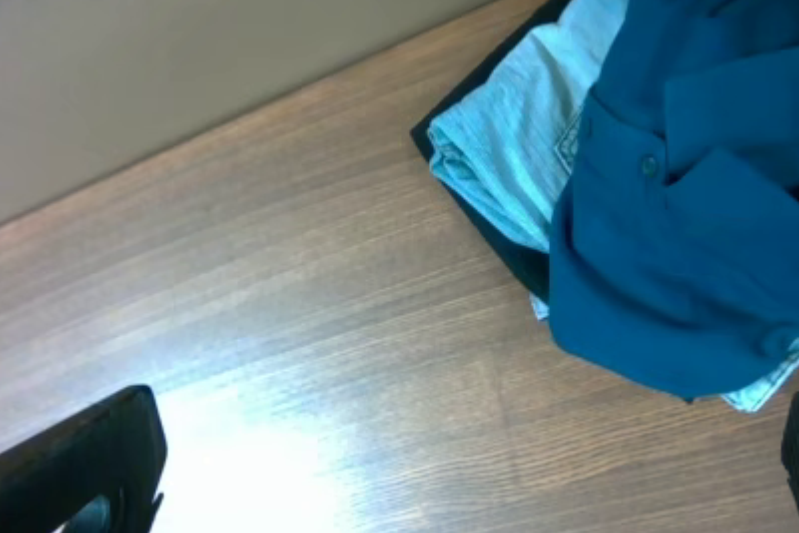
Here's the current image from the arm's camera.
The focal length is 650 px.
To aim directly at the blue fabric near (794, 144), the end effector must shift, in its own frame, down.
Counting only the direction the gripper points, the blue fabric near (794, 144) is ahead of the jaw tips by 232 mm.
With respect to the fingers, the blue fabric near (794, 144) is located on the right.
